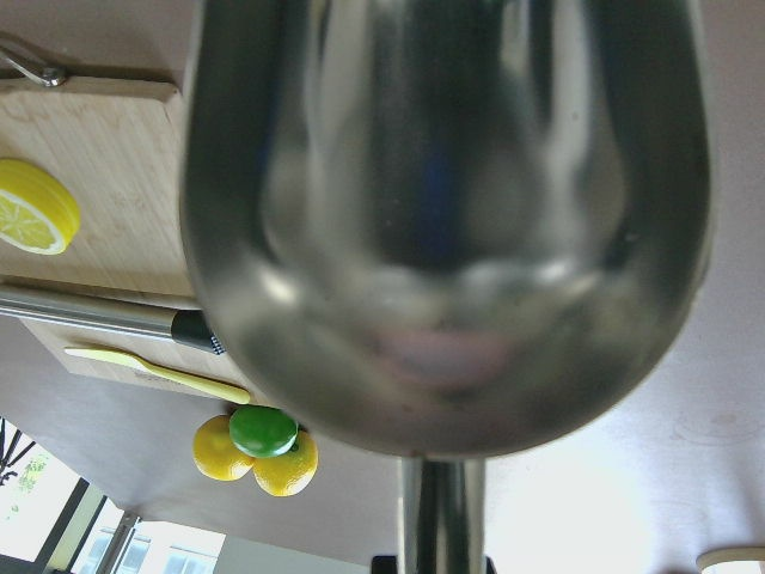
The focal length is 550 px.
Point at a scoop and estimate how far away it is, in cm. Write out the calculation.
Position in the image: (447, 200)
Opposite edges: (183, 230), (708, 230)
Size in the image = 708 - 183 = 525 px
Actual size ~ 9.7 cm
Distance from the camera = focal length * actual size / size in the image = 550 * 9.7 / 525 = 10.2 cm
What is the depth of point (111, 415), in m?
0.678
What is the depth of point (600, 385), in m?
0.097
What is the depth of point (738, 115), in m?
0.230
